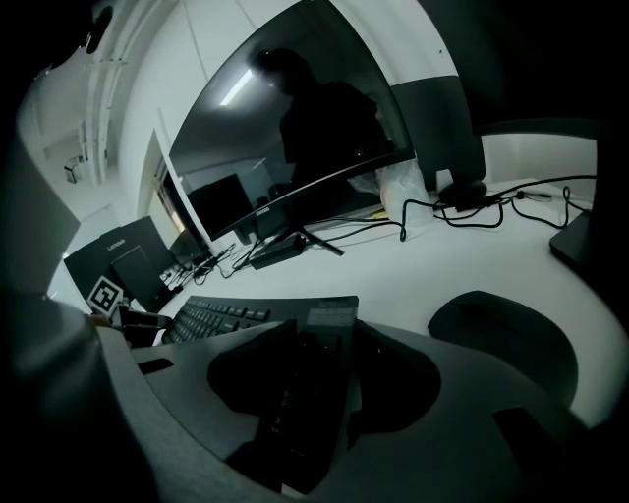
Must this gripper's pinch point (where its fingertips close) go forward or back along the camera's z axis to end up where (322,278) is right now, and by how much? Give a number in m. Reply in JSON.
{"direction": "forward", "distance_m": 0.103}

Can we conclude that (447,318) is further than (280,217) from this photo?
No

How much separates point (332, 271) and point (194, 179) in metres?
0.486

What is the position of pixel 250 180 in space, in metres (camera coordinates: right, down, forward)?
(-0.153, -0.149, 0.291)

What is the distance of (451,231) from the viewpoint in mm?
168

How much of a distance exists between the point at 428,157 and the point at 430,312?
1.035 ft

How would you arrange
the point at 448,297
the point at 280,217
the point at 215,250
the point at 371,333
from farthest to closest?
the point at 215,250
the point at 280,217
the point at 448,297
the point at 371,333

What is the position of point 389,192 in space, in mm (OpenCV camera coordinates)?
(121, -98, 235)

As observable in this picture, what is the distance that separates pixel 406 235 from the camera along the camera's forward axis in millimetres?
210

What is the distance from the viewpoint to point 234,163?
279 millimetres

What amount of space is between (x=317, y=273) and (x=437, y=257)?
0.534 ft

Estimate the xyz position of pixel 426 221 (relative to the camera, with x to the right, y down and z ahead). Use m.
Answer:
(0.172, -0.044, 0.209)

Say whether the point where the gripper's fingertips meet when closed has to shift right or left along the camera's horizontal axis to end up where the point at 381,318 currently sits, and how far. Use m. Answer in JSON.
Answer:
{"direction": "right", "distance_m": 0.063}

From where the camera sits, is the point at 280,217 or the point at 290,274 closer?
the point at 290,274

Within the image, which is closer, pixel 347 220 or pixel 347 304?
pixel 347 304

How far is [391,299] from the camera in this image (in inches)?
5.24

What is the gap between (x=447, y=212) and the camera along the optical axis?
207mm

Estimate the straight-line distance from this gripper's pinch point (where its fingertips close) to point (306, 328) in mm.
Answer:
9

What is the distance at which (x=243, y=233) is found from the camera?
0.537 metres

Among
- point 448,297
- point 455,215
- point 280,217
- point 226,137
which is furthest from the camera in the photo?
point 280,217

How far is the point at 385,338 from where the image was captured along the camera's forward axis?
66 millimetres

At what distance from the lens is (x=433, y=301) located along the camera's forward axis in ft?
0.358

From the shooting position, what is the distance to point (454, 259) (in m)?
0.131

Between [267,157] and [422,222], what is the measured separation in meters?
0.299

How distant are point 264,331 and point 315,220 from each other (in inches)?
14.58

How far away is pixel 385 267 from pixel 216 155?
42.6cm

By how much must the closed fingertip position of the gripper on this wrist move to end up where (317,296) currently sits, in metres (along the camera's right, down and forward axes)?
(0.005, 0.008, 0.076)
